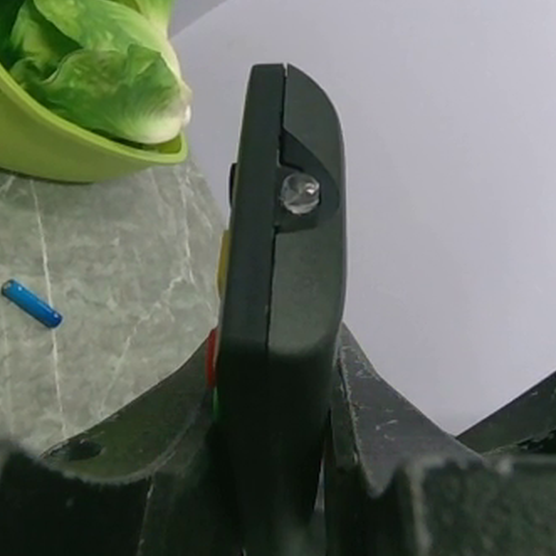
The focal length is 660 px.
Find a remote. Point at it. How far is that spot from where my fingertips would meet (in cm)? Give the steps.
Where the fingertips would meet: at (290, 333), depth ~ 14.9 cm
Remote: at (283, 267), depth ~ 7.4 cm
Forward = object depth - fingertip depth = 7.4 - 14.9 = -7.5 cm
Right of the fingertips ~ 0.2 cm
Down from the fingertips ~ -1.6 cm
Straight-line distance = sqrt(forward**2 + right**2 + down**2) = sqrt((-7.5)**2 + 0.2**2 + (-1.6)**2) = 7.7 cm
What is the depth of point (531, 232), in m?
0.808
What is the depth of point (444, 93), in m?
0.850
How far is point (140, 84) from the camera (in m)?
0.427
